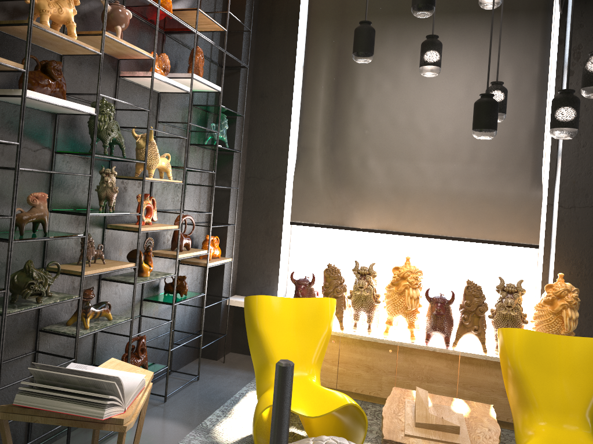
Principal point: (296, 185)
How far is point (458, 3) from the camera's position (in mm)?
4524

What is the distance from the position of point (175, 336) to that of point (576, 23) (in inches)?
163

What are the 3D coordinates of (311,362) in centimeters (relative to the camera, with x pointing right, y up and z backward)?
(10, -119, -343)

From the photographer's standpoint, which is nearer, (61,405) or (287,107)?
(61,405)

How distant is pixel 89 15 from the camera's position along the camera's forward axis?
3099 millimetres

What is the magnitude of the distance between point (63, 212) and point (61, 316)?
66cm

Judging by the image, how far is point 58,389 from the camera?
2.24 m

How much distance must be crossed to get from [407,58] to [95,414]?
3758 millimetres

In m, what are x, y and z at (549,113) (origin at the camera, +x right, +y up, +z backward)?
(2.18, 0.61, -4.41)

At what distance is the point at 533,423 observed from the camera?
292 centimetres

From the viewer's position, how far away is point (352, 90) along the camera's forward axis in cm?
474

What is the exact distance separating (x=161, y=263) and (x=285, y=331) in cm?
121

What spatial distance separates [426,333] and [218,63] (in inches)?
117

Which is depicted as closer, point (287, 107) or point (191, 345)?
point (191, 345)

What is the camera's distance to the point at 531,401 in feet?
9.72

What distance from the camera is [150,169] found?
3453 millimetres

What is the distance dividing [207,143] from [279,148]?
72cm

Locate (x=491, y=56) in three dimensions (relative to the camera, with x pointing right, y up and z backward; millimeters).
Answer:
(1686, 1111, -4419)

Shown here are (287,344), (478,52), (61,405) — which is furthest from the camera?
(478,52)

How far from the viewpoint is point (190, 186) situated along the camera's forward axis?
4.42 metres

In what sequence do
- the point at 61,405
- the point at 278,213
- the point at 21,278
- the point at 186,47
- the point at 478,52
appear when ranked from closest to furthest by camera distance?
1. the point at 61,405
2. the point at 21,278
3. the point at 186,47
4. the point at 478,52
5. the point at 278,213

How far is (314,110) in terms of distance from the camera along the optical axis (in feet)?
16.0

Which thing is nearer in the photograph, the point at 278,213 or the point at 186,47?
the point at 186,47
